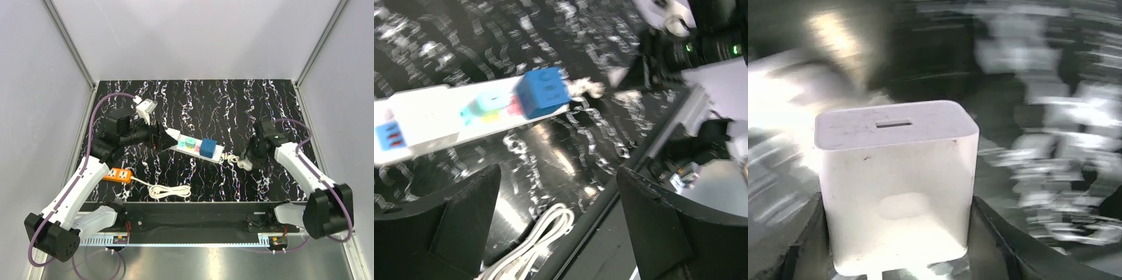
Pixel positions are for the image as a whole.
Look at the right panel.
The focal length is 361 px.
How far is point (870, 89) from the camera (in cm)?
18.5
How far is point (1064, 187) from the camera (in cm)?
20.5
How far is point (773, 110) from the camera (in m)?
0.201
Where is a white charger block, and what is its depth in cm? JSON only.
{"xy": [894, 171], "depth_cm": 11.3}
